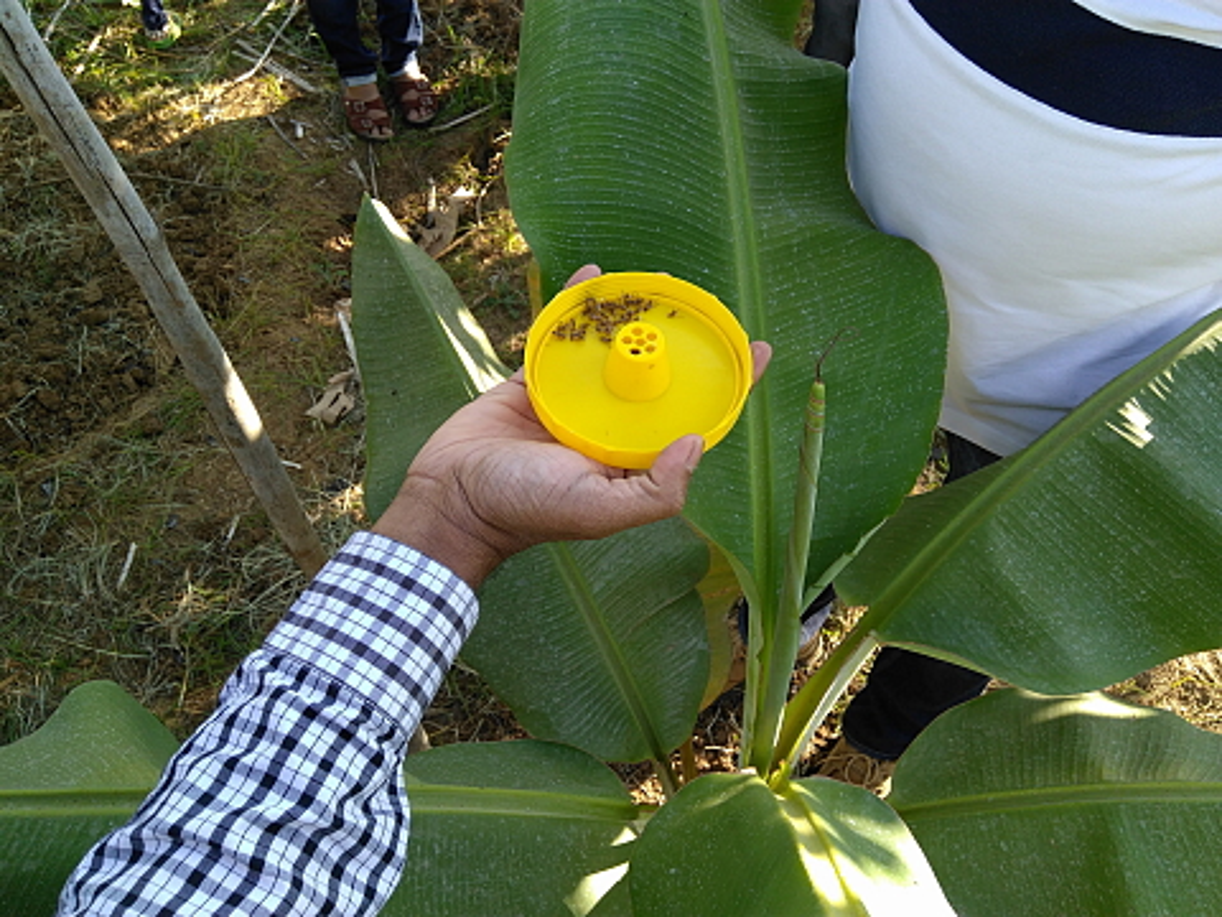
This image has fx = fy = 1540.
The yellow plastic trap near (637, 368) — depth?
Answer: About 80.0 cm from the camera.
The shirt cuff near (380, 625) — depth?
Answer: About 84.3 cm from the camera.
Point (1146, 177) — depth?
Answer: About 85.2 cm from the camera.
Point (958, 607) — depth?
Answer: About 95.6 cm from the camera.
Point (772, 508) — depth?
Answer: About 99.2 cm from the camera.
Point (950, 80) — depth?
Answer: About 88.8 cm from the camera.
